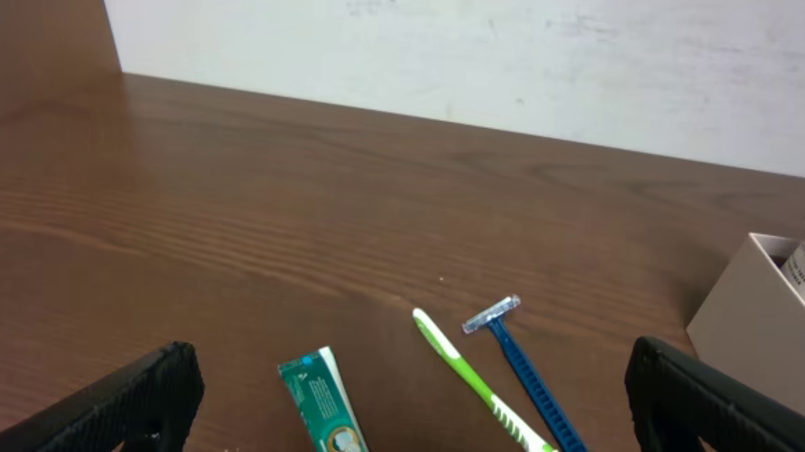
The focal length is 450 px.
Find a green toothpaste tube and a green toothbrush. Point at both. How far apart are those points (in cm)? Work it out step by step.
Green toothpaste tube: at (311, 376), depth ~ 26.4 cm
Green toothbrush: at (521, 431), depth ~ 24.5 cm
Difference across the image ~ 12.0 cm
Depth difference = 26.4 - 24.5 = 1.9 cm
Distance = sqrt(difference across the image**2 + depth difference**2) = sqrt(12.0**2 + 1.9**2) = 12.1 cm
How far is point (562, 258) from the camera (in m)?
0.391
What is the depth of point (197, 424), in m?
0.245
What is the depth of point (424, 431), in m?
0.252
